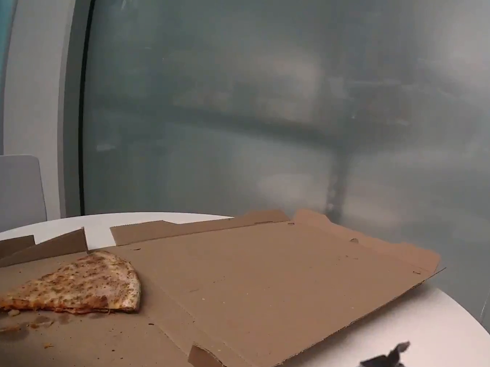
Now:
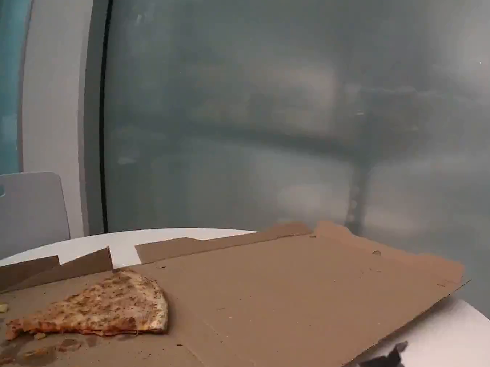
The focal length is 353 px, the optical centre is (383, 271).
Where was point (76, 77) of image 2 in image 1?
[60, 61]
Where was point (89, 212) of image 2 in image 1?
[67, 196]
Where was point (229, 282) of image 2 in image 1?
[204, 266]
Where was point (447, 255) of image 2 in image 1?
[425, 246]
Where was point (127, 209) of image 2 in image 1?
[104, 193]
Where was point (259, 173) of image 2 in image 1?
[239, 160]
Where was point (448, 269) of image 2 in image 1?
[425, 259]
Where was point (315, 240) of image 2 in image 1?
[294, 228]
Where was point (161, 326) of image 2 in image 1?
[133, 305]
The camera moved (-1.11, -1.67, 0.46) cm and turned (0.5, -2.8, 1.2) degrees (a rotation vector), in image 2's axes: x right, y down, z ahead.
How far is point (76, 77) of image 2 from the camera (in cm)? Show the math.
Same point in image 1: (60, 61)
Lens distortion: too large to triangulate
Estimated depth: about 91.1 cm
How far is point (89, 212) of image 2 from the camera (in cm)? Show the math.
Same point in image 1: (67, 196)
Lens distortion: too large to triangulate
Estimated depth: about 107.9 cm
